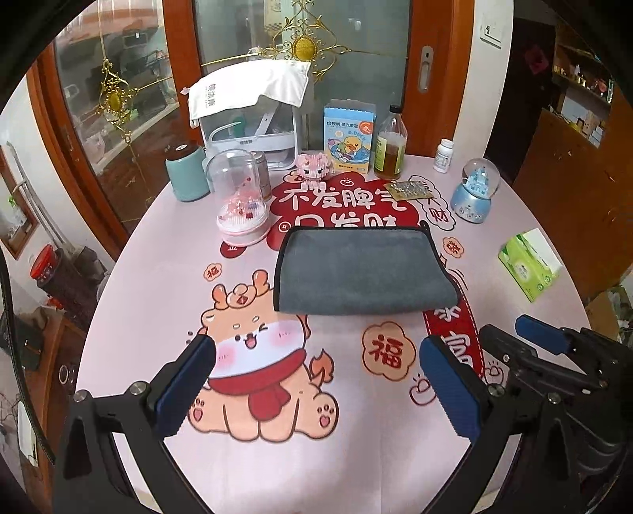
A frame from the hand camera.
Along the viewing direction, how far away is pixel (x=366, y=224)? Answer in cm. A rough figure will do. 49
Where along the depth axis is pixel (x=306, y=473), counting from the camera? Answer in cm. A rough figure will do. 22
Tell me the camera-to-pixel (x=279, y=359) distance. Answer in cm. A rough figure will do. 32
